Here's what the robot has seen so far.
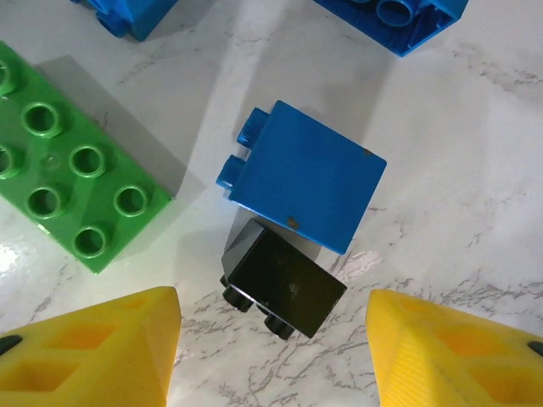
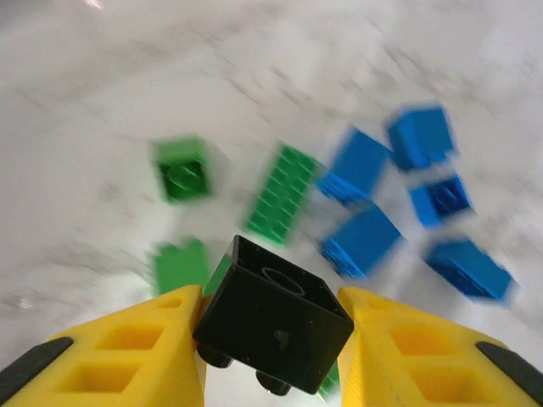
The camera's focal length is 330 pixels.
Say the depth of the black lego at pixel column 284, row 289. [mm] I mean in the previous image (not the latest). 101 mm
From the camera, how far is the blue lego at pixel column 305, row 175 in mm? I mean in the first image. 96 mm
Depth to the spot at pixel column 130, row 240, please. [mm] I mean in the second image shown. 214 mm
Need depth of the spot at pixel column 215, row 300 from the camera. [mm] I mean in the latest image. 75 mm
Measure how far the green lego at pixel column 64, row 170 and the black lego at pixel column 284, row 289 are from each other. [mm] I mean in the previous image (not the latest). 72 mm
